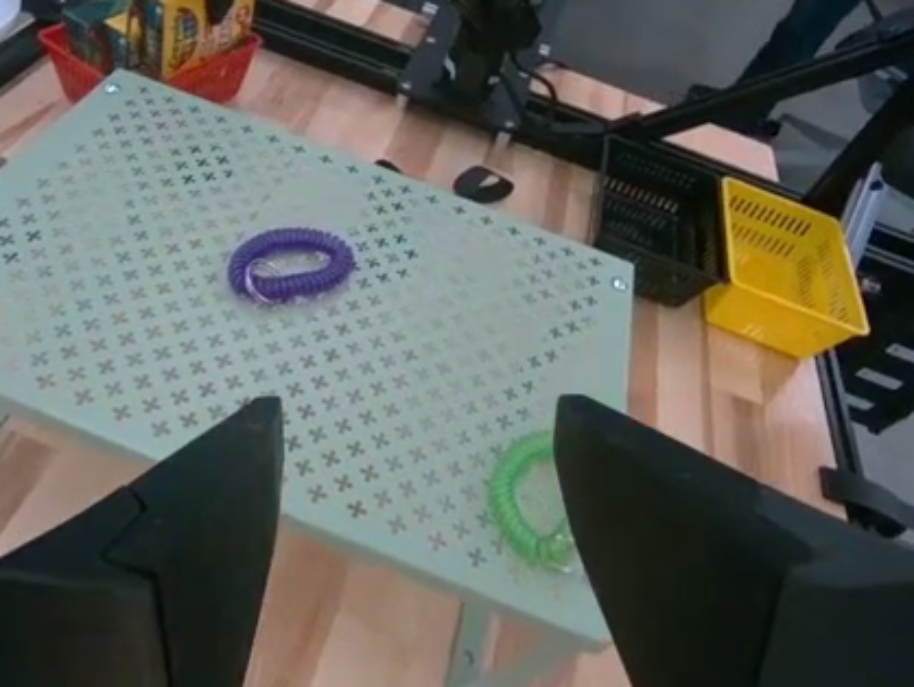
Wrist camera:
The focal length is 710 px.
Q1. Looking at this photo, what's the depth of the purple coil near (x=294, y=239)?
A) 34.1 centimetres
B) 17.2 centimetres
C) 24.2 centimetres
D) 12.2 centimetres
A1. A) 34.1 centimetres

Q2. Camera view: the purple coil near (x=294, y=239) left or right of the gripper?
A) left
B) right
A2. A) left

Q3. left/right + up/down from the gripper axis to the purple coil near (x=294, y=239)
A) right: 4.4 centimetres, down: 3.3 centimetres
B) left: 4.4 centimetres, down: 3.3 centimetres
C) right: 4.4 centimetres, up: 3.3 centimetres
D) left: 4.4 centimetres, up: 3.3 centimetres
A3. B) left: 4.4 centimetres, down: 3.3 centimetres

